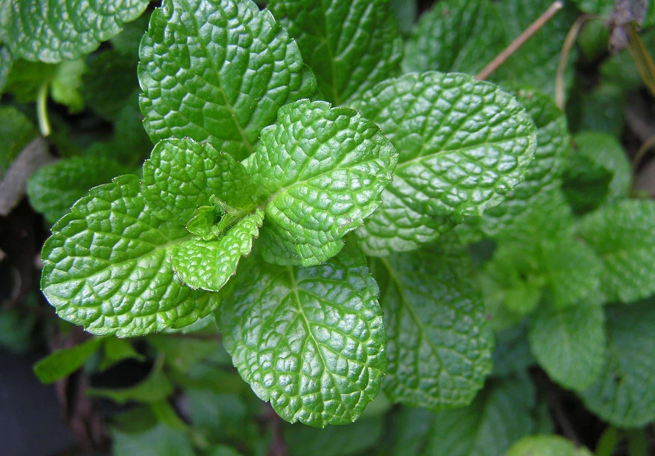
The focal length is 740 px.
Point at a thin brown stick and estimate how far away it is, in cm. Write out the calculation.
Position in the image: (565, 59)
Edge pixels: (555, 103), (582, 14)
Size in the image = √((582 − 555)² + (103 − 14)²) = 93 px
Actual size ≈ 2.7 cm
Depth = focal length × actual size / size in the image = 740 × 2.7 / 93 = 21.5 cm
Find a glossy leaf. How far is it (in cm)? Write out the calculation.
Position in the image: (443, 154)
Edge pixels: (380, 254), (489, 84)
Size in the image = √((489 − 380)² + (254 − 84)²) = 202 px
Actual size ≈ 4.1 cm
Depth = focal length × actual size / size in the image = 740 × 4.1 / 202 = 15.0 cm
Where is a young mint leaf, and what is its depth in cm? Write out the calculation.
Position in the image: (308, 337)
Edge pixels: (253, 260), (361, 413)
Size in the image = √((361 − 253)² + (413 − 260)²) = 187 px
Actual size ≈ 3.5 cm
Depth = focal length × actual size / size in the image = 740 × 3.5 / 187 = 13.9 cm
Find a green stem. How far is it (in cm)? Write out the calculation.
Position in the image: (43, 110)
Edge pixels: (42, 84), (44, 137)
Size in the image = √((44 − 42)² + (137 − 84)²) = 53 px
Actual size ≈ 1.4 cm
Depth = focal length × actual size / size in the image = 740 × 1.4 / 53 = 19.5 cm
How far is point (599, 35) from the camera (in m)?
0.210
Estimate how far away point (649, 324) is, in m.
0.220
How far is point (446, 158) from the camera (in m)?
0.151
